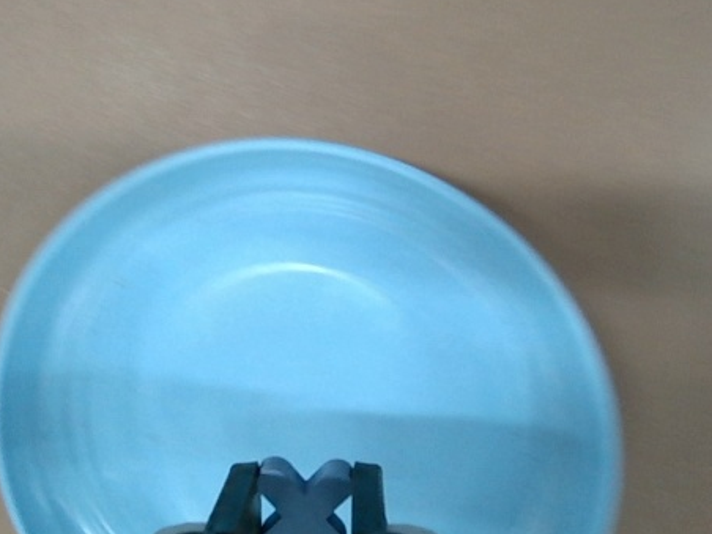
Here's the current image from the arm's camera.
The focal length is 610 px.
> From the camera, how far is the point at (199, 388)? Roughly is fine. Don't use digits.
Eight inches.
> Determine whether the point at (241, 60) is positioned at a distance of less than 10 inches from the camera. True or false?
True.
> What's the distance from my viewpoint to the point at (364, 293)? Roughly is fine. Don't use digits.
Eight inches.
> Depth reading at the point at (690, 111)? Roughly is fine. Don't use digits.
Seven inches.
> More than 10 inches between the camera and the point at (418, 345)? True or false?
False.
> the camera and the point at (150, 508) more than 5.1 inches apart? True or false?
True.
